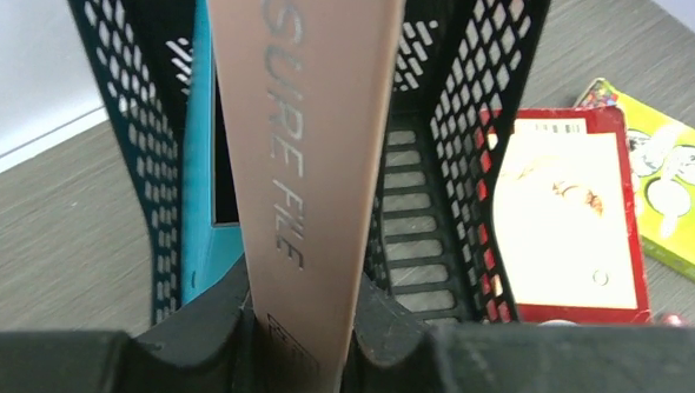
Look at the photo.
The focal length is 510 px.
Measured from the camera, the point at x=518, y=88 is 31.8 cm away.
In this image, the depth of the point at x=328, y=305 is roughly 8.8 cm.
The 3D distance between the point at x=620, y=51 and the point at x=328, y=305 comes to 62.0 cm.
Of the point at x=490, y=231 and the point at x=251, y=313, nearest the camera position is the point at x=251, y=313.
